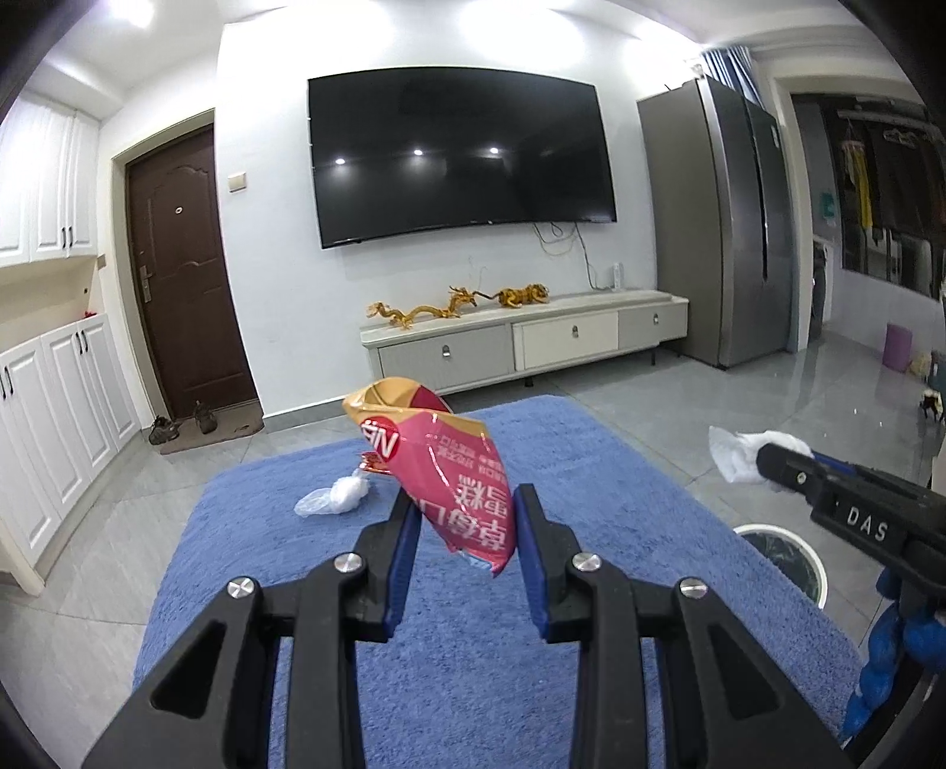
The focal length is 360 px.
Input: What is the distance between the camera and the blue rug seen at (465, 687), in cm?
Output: ~18.3 centimeters
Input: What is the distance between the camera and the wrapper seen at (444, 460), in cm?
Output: ~10.2 centimeters
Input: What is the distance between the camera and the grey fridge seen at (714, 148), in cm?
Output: ~121.5 centimeters
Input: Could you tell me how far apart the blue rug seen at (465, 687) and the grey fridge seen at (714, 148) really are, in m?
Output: ~2.228 meters
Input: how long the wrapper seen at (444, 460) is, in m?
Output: ~0.068 meters
